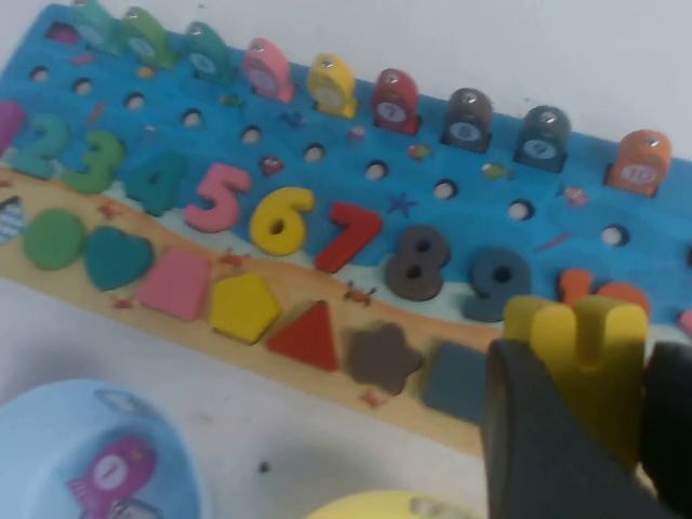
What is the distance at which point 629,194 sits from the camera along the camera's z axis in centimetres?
32.4

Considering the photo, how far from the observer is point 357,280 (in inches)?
12.73

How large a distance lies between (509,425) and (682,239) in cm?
26.7

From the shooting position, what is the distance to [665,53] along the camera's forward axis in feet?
1.18

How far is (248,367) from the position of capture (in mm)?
318

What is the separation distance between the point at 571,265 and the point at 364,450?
0.427 ft

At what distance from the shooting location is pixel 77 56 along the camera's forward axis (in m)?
0.40

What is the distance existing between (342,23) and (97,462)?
27.8 cm

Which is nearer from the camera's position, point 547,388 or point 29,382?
point 547,388

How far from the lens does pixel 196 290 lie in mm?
330

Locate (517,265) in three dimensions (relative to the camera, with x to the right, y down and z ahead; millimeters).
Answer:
(85, -1, 311)

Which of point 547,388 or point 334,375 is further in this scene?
point 334,375

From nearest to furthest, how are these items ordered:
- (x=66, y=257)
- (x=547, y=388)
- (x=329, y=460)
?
(x=547, y=388) < (x=329, y=460) < (x=66, y=257)

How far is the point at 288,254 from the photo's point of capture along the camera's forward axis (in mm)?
329

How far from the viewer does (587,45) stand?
14.40 inches

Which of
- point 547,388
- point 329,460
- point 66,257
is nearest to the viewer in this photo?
point 547,388

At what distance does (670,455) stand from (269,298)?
229 millimetres

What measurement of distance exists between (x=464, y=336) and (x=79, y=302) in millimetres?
199

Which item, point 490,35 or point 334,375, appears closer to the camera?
point 334,375

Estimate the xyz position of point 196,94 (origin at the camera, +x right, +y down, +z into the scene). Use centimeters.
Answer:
(-8.1, -10.0, 37.8)

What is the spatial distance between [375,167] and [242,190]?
73 millimetres

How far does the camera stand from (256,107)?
0.37 meters

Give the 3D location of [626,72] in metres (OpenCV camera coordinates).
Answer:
(0.155, -0.105, 0.355)
